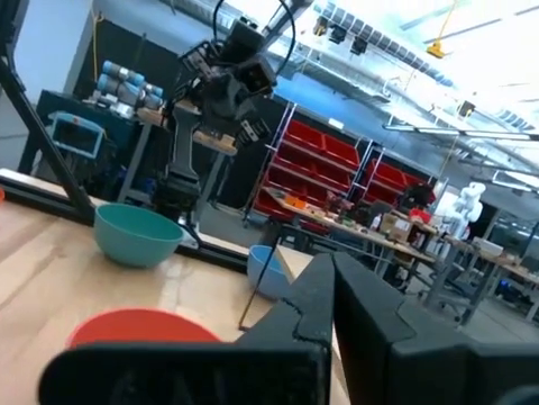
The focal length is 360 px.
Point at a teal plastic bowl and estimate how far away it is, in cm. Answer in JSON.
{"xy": [146, 240], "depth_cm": 56.7}
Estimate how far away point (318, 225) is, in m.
3.353
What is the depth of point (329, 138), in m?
4.758
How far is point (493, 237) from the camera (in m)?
5.085
